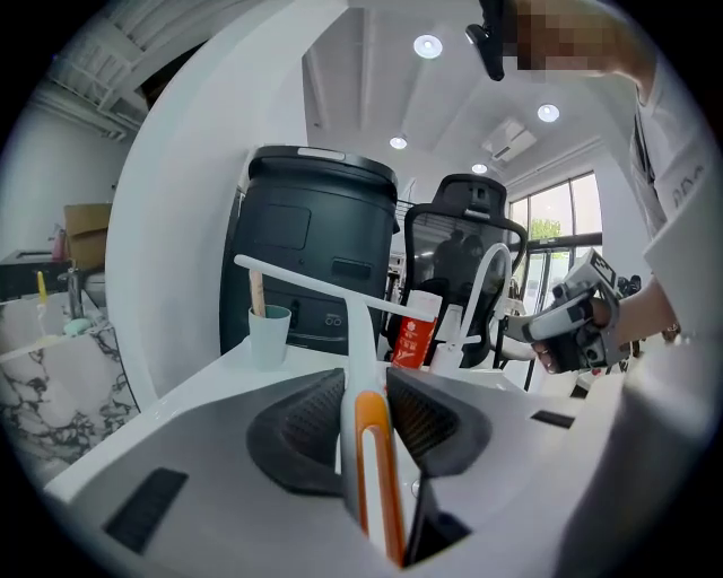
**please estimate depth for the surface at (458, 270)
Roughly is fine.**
Approximately 0.64 meters.

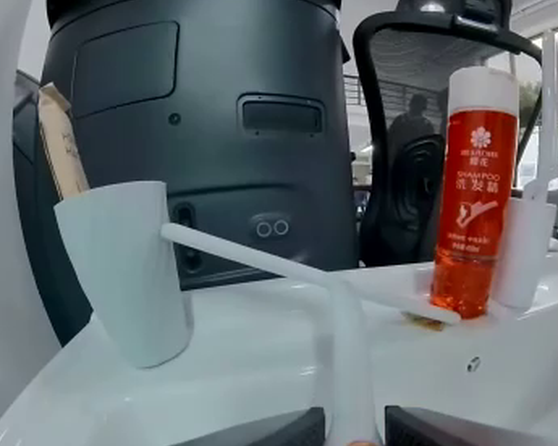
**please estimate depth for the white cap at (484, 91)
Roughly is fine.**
Approximately 0.14 meters.

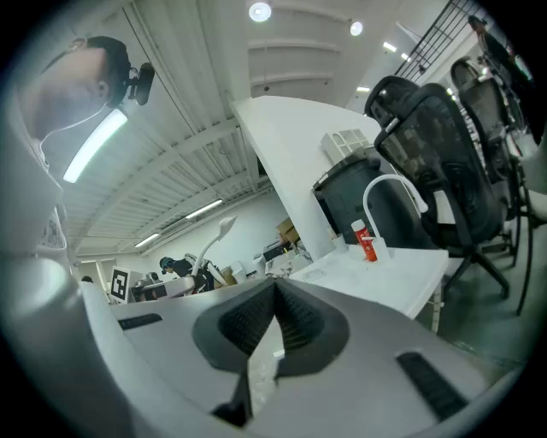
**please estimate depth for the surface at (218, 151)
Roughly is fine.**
Approximately 2.20 meters.

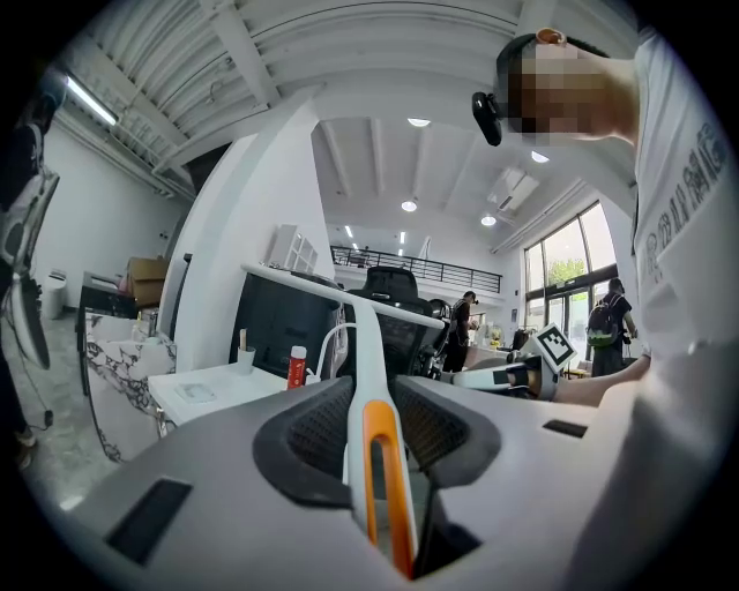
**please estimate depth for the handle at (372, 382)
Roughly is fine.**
Approximately 0.11 meters.

